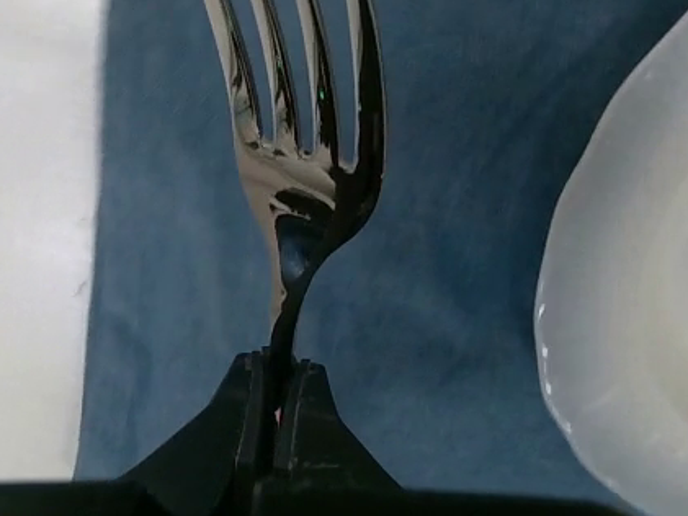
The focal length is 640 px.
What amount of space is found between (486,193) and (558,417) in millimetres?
72

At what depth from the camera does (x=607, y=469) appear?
207 millimetres

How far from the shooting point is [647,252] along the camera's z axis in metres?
0.192

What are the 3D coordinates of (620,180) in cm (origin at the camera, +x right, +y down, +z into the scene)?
(7.1, -2.0, 17.1)

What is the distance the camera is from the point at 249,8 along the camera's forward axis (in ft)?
0.579

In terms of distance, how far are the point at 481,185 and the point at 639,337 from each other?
6.8 centimetres

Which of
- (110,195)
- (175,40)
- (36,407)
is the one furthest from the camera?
(36,407)

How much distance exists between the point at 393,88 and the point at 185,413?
14.0cm

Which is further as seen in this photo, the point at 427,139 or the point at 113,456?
the point at 113,456

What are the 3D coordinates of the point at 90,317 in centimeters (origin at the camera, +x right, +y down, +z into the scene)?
(-9.1, 2.1, 22.4)

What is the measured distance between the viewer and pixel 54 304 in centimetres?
22.3

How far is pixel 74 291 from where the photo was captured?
221mm

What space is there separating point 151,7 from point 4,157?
0.070m

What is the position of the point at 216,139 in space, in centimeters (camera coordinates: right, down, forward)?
(-3.9, -3.5, 19.4)

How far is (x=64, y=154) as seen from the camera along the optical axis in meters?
0.200

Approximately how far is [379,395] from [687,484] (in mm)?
105

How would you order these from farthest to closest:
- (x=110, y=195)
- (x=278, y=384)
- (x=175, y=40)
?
(x=110, y=195) → (x=175, y=40) → (x=278, y=384)

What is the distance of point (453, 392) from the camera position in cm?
23.5

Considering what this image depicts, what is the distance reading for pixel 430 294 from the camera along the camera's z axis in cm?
21.9

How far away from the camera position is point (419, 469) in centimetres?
25.1

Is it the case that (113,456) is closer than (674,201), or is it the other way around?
(674,201)
